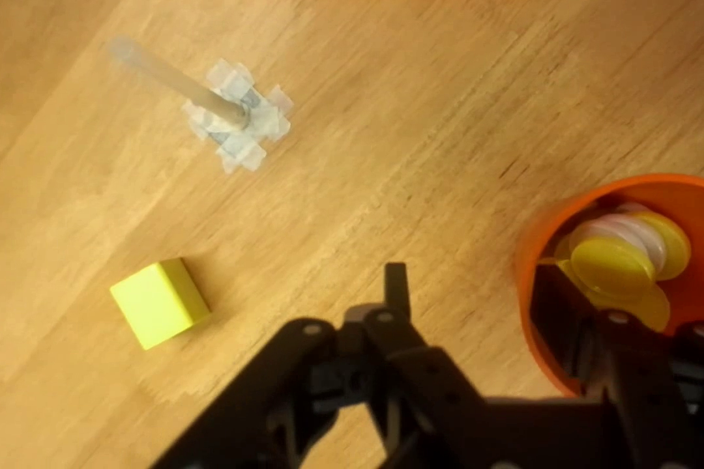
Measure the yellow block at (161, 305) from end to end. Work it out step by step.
Actual size ≈ 3.5 cm
Edge pixels: (141, 269), (178, 334)
Size in the image = √((178 - 141)² + (334 - 269)²) = 75 px
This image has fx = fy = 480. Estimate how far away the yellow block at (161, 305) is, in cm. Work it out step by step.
Depth = focal length · actual size / size in the image = 480 · 3.5 / 75 = 22.4 cm
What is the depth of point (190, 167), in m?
0.240
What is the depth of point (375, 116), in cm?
22.5
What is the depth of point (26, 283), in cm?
26.0
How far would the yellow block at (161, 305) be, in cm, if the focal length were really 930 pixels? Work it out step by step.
Depth = focal length · actual size / size in the image = 930 · 3.5 / 75 = 43.4 cm
